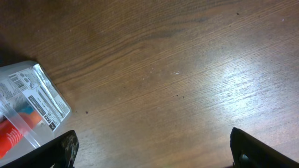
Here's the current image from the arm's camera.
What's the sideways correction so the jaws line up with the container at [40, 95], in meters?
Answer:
left 0.151 m
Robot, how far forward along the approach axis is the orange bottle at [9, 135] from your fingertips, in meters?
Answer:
0.053 m
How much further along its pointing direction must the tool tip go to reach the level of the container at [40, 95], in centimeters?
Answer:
11.0 cm
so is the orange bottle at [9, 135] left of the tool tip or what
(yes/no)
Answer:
yes
